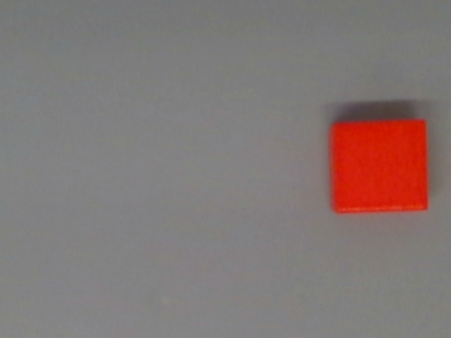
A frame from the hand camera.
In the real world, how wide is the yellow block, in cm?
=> I can't see the yellow block here.
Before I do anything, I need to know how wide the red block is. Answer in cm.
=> 4.7 cm
